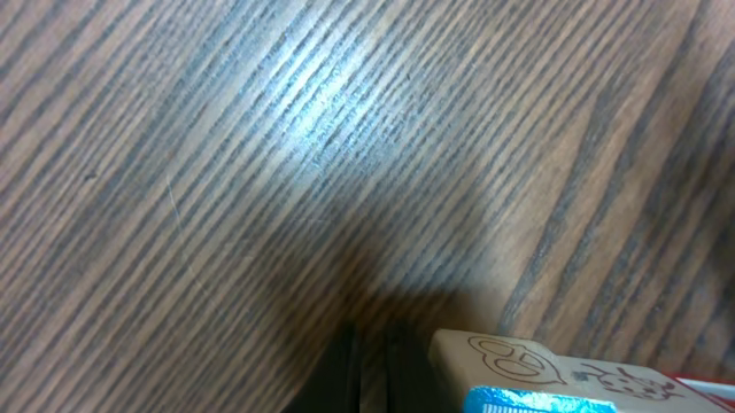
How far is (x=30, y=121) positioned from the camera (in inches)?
3.69

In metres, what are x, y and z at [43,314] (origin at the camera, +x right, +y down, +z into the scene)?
(-0.084, 0.028, 0.095)

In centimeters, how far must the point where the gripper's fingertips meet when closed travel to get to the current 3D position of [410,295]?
1.6

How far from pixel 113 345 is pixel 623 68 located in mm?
153

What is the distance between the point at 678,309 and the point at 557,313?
0.111 ft

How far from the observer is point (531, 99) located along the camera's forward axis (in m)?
0.10

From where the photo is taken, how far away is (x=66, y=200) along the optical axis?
95mm

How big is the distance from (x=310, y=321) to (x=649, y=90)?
109 mm

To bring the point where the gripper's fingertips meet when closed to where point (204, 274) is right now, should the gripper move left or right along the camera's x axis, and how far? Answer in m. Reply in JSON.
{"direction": "left", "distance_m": 0.042}

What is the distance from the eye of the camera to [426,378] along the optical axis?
6.5cm

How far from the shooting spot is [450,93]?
0.10m

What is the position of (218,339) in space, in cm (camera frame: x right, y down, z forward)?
(-3.9, 3.4, 9.7)

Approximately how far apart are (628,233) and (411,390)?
0.254 feet

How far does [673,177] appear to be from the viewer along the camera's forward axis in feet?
0.33

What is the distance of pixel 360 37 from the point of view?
0.315ft

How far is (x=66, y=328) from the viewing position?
95mm

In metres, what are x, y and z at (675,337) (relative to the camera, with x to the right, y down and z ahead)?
(0.084, 0.036, 0.101)

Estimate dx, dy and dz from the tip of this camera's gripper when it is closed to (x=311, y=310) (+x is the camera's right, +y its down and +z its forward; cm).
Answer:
(-1.4, -0.7, 0.2)

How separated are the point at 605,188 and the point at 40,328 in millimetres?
152

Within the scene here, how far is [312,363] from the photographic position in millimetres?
98

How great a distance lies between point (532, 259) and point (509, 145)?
0.102 ft
